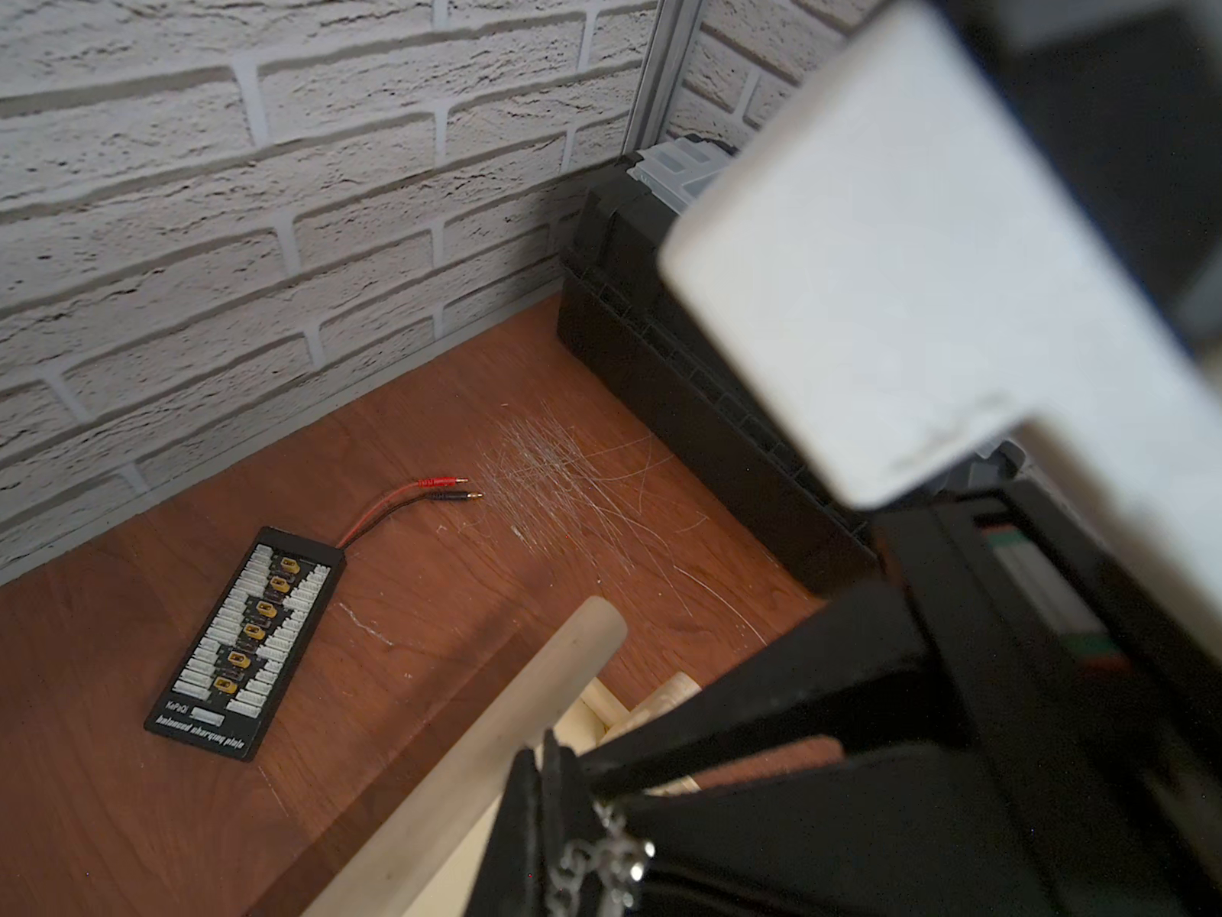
To grasp the black connector board, the gripper must open about 7 cm.
